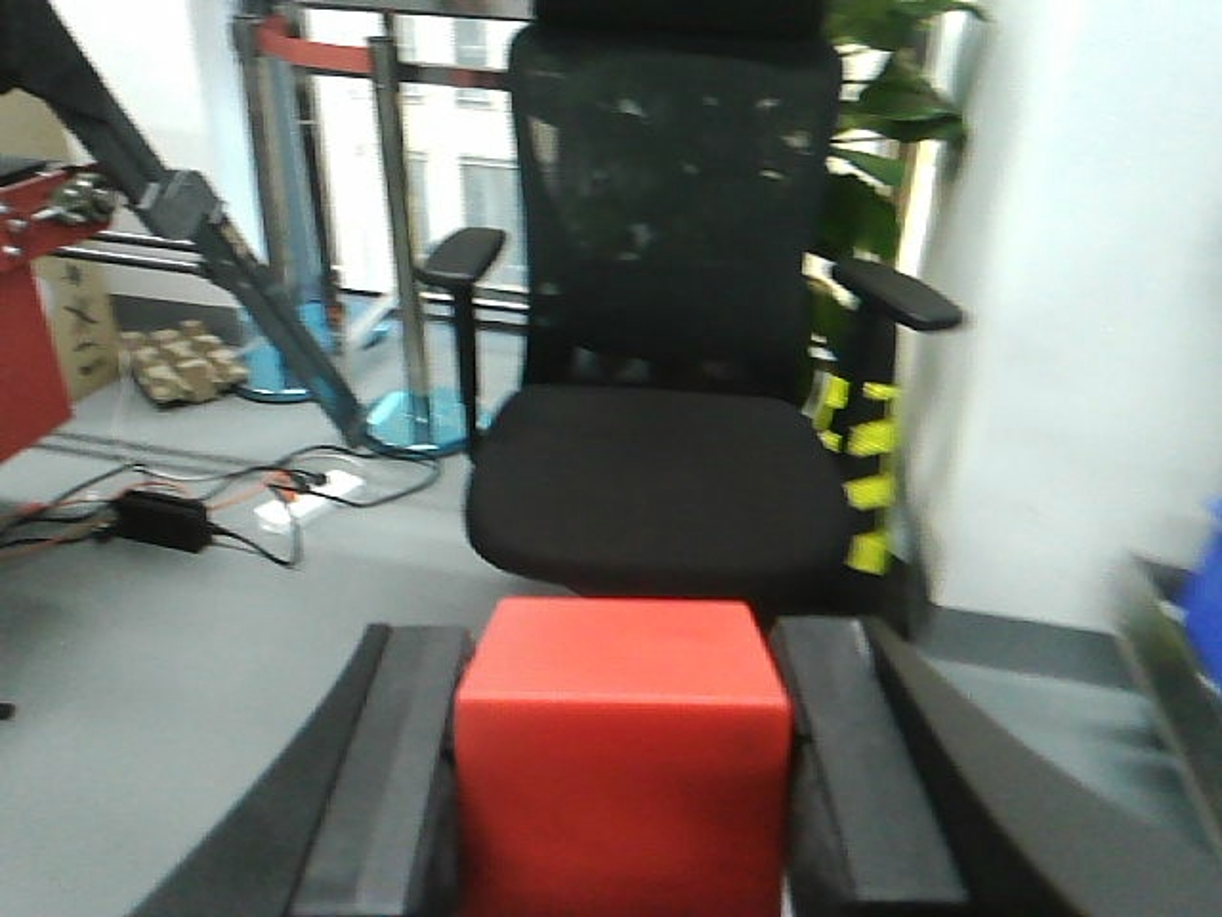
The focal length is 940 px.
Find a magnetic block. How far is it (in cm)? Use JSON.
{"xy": [621, 755], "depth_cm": 8.9}
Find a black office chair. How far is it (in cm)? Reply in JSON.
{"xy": [659, 344], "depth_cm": 154.0}
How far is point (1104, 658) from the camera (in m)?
1.588
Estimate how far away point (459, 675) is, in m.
0.094
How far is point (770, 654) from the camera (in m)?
0.097
